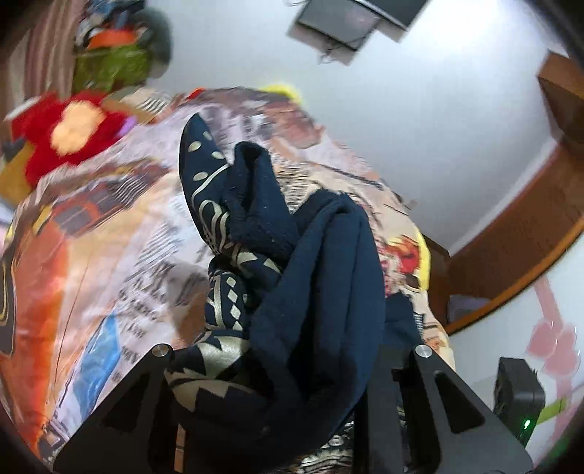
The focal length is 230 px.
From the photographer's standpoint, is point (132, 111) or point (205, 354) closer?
point (205, 354)

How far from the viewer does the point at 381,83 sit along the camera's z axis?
1.074 metres

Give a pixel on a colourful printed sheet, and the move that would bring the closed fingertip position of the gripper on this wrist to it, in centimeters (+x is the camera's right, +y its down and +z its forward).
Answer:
[109, 255], offset (-24.1, -0.7, 8.9)

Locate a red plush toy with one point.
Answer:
(73,123)

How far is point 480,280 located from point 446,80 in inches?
65.12

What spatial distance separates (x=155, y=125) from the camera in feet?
1.320

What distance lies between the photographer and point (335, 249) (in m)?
0.081

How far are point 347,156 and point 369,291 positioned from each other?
66.9cm

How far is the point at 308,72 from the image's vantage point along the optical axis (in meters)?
1.095

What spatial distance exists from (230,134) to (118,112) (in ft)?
1.006

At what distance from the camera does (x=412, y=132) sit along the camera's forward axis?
50.13 inches

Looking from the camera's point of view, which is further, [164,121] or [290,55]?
[290,55]

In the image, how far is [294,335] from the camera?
71 millimetres

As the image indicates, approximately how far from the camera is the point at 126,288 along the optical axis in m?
0.228

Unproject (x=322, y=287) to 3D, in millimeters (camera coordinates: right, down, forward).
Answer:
(10, 18, 75)

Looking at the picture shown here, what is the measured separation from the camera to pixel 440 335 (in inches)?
13.29

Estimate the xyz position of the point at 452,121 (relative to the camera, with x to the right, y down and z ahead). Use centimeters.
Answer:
(112.5, -79.4, 113.5)

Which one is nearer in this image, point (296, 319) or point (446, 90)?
point (296, 319)

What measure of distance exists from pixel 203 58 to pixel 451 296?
2550 mm
